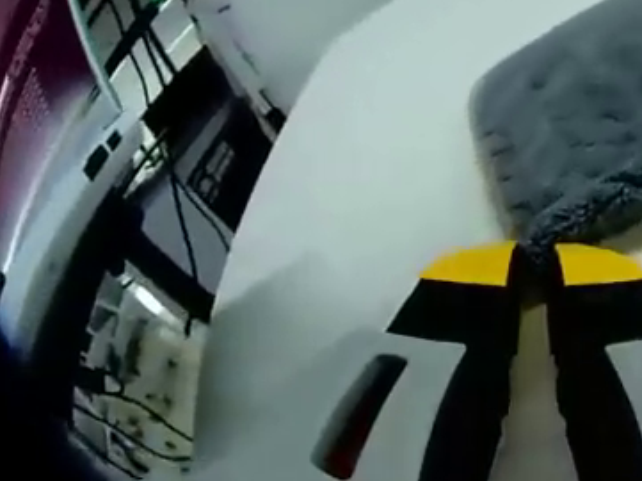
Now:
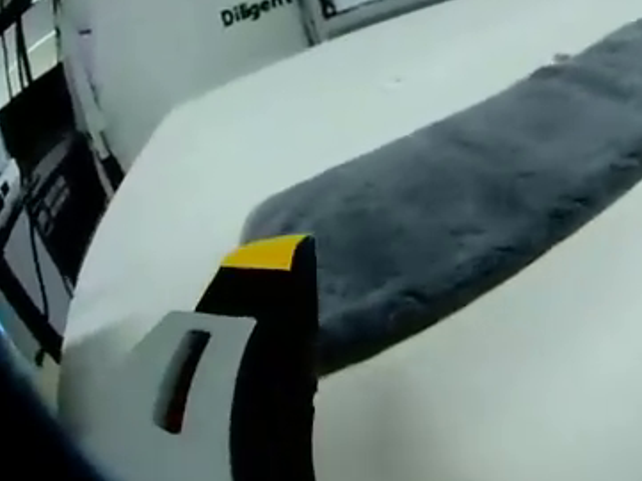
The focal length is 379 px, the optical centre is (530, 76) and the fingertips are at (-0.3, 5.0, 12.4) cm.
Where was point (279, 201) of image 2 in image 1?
[513, 62]
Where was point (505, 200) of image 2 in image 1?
out of view
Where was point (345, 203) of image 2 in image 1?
[609, 39]
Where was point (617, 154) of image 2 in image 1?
out of view
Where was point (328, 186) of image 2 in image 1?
[576, 30]
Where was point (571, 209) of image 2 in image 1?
out of view
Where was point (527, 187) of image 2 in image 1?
out of view
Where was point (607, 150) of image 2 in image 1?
out of view
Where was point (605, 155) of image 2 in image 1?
out of view
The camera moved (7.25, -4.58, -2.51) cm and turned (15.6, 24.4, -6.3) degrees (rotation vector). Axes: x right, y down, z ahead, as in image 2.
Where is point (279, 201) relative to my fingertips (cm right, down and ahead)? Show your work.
In image 1: (513, 62)
Lens distortion: too large to triangulate
Depth ≈ 23.3 cm
Right of the camera ≈ -19.3 cm
Down from the camera ≈ 9.6 cm
Offset = (right, down, depth) − fingertips = (-19.3, 9.6, 23.3) − (-0.3, 5.0, 12.4) = (-19.0, 4.6, 10.9) cm
Between the fingers? no
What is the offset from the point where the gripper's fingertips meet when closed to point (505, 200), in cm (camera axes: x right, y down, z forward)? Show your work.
In image 1: out of view, so can't triangulate
Depth ≈ 21.0 cm
Right of the camera ≈ -1.4 cm
Down from the camera ≈ 7.1 cm
Offset = (right, down, depth) − fingertips = (-1.4, 7.1, 21.0) − (-0.3, 5.0, 12.4) = (-1.1, 2.1, 8.6) cm
Between the fingers? no
